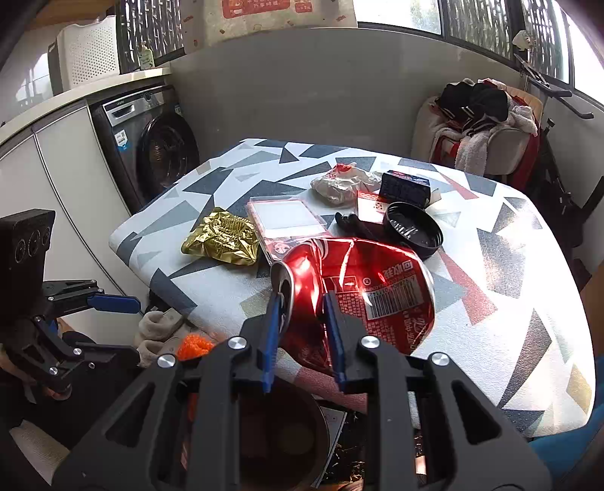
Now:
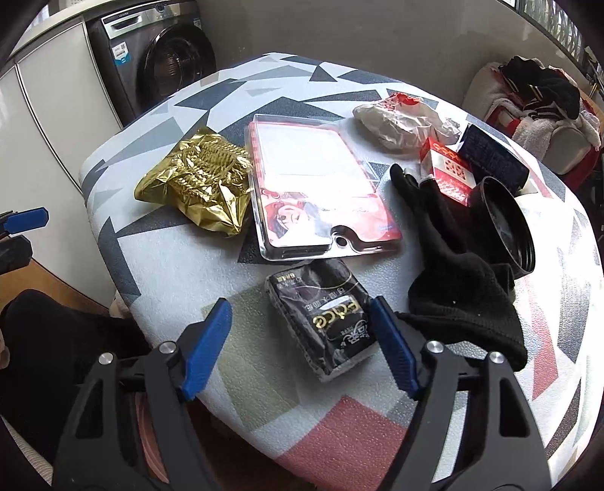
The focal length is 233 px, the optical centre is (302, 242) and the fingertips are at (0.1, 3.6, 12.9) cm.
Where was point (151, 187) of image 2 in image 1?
[193, 245]
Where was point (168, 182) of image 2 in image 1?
[205, 241]
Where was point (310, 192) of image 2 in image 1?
[290, 236]
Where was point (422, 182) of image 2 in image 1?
[349, 218]
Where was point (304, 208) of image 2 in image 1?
[288, 243]
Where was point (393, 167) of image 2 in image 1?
[336, 214]
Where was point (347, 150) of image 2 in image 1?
[308, 211]
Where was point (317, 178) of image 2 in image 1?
[293, 228]
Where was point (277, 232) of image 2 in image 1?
[276, 254]
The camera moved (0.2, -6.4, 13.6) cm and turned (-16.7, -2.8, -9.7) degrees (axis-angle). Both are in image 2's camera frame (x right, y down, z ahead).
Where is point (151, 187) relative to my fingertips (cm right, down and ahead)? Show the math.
Same point in image 1: (193, 245)
Lens distortion: too large to triangulate
Depth ≈ 17.7 cm
Right of the camera ≈ -13.8 cm
Down from the camera ≈ -5.1 cm
Offset = (right, down, depth) - fingertips = (-13.8, -5.1, 17.7) - (0.1, 3.6, 12.9) = (-13.9, -8.7, 4.8) cm
Between the fingers? no
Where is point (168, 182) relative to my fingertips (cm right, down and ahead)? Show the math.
Same point in image 1: (205, 241)
Lens distortion: too large to triangulate
Depth ≈ 18.1 cm
Right of the camera ≈ -12.1 cm
Down from the camera ≈ -5.4 cm
Offset = (right, down, depth) - fingertips = (-12.1, -5.4, 18.1) - (0.1, 3.6, 12.9) = (-12.2, -9.0, 5.2) cm
Between the fingers? no
